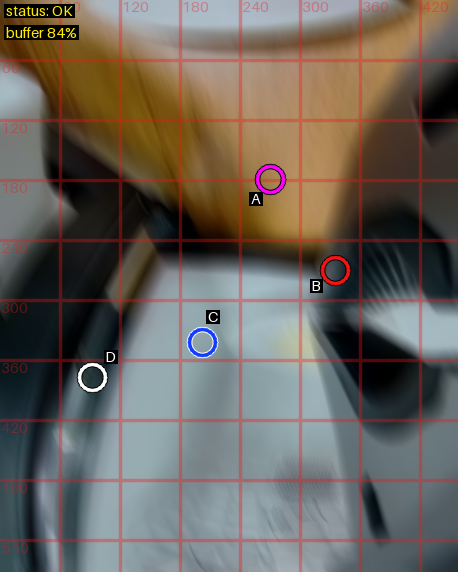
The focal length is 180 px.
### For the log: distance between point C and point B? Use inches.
They're about 5.5 in apart.

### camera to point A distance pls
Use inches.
It's about 4.5 in away.

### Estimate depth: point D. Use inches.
Depth: 3.2 in.

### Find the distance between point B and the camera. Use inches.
Approximately 3.3 in.

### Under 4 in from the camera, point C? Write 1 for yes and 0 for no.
0

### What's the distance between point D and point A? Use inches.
Around 6.5 in.

